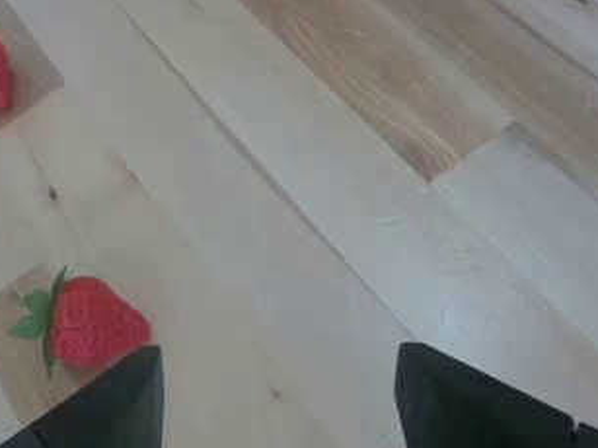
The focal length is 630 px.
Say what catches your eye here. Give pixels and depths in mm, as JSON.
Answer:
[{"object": "strawberry", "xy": [88, 318], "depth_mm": 212}]

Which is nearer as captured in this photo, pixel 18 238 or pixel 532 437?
pixel 532 437

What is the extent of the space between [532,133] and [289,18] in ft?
0.381

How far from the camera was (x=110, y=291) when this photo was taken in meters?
0.226

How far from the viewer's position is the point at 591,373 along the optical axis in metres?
0.214

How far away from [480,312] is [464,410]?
0.148 metres

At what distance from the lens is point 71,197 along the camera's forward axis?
10.33 inches

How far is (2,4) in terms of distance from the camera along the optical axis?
0.318m

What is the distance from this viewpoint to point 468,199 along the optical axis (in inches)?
9.62

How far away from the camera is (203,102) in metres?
0.277

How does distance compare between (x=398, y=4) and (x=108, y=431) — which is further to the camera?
(x=398, y=4)

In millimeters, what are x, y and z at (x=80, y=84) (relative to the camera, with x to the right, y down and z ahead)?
(-102, -65, 289)

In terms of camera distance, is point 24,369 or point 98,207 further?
point 98,207

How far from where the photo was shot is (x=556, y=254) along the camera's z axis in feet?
0.762

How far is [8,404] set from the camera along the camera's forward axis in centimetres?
22.5

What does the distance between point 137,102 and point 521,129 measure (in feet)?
0.524

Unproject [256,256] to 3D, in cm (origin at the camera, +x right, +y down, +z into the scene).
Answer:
(-1.7, 1.3, 24.2)

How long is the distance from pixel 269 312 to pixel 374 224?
0.052 metres
